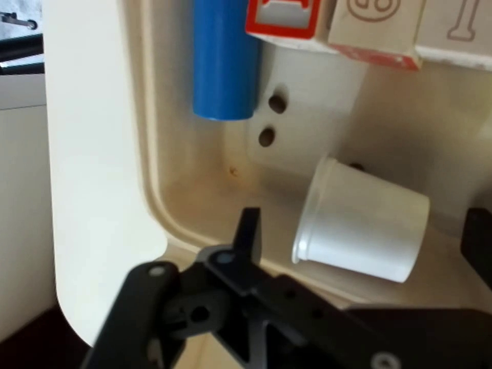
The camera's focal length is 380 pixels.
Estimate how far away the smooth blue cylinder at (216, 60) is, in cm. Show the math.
Real span ≈ 3.0 cm
Opposite edges: (194, 60), (259, 60)
Span in pixels = 259 - 194 = 65 px
Depth = focal length × real span / span in pixels = 380 × 3.0 / 65 = 17.5 cm
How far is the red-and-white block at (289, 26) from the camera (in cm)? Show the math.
Real span ≈ 3.3 cm
Opposite edges: (245, 26), (329, 26)
Span in pixels = 329 - 245 = 84 px
Depth = focal length × real span / span in pixels = 380 × 3.3 / 84 = 14.9 cm
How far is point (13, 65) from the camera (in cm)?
113.1
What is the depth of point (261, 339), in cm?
9.8
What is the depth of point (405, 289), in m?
0.159
